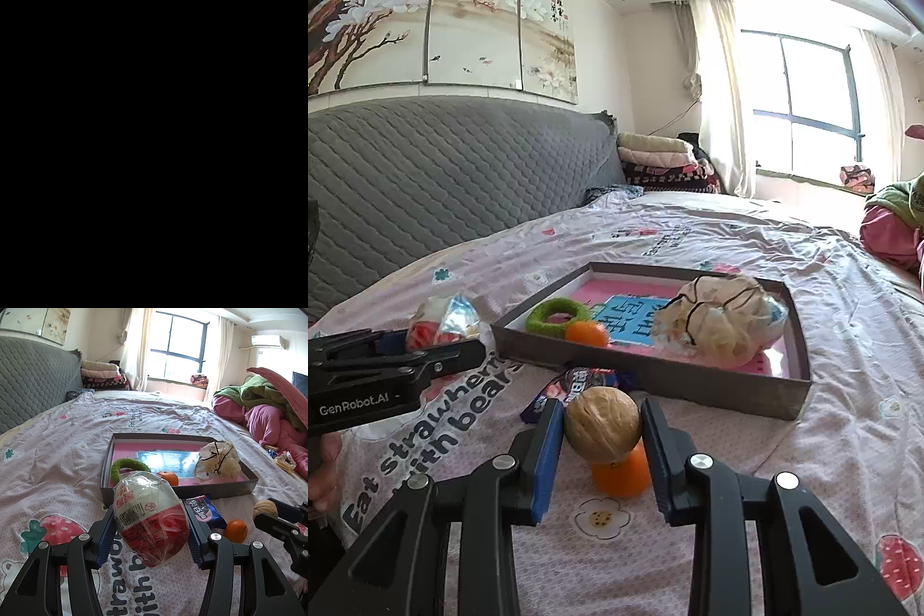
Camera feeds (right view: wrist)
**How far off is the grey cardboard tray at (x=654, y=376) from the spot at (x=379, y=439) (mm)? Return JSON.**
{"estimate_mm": 249}

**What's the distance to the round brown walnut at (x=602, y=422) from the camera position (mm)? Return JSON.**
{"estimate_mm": 104}

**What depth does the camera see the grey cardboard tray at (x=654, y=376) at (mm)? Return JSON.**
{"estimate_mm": 221}

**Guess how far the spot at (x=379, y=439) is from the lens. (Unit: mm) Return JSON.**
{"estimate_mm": 172}

